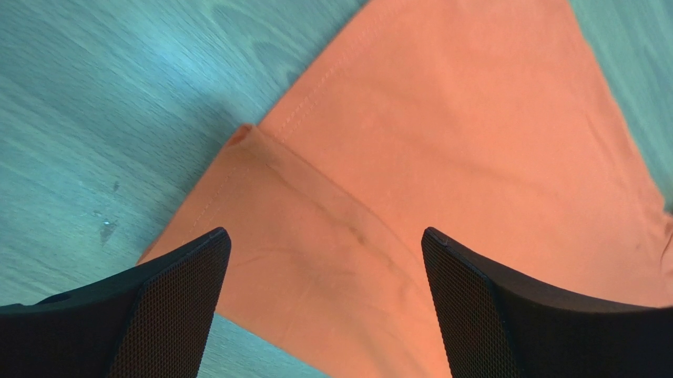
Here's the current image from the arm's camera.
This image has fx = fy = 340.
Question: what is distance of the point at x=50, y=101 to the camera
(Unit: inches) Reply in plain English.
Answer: Close to 6.4 inches.

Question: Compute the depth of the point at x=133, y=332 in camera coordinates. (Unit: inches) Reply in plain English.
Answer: It's about 3.2 inches away.

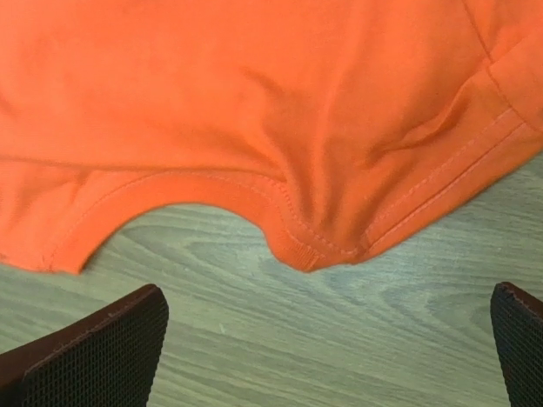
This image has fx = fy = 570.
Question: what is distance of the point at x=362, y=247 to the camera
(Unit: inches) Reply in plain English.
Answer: Close to 10.3 inches.

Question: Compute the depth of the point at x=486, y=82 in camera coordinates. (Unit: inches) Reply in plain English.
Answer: It's about 8.7 inches away.

